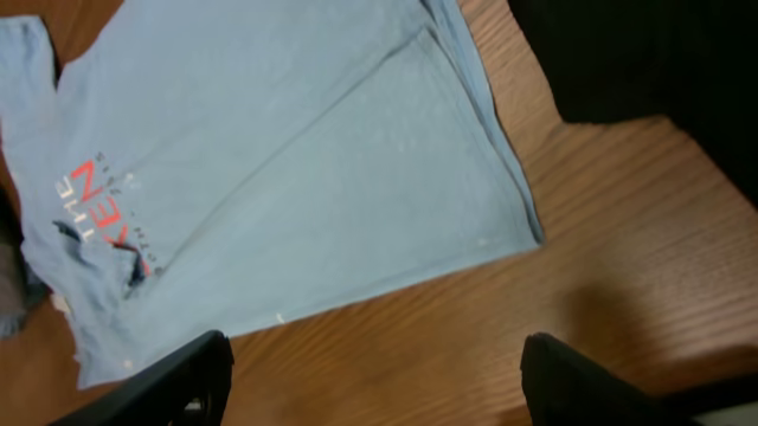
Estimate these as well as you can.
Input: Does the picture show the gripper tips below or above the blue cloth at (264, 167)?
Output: below
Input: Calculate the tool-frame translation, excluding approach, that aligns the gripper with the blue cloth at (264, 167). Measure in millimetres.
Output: 106 millimetres to the left and 40 millimetres down
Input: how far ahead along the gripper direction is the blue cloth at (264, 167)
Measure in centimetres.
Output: 27.1 centimetres
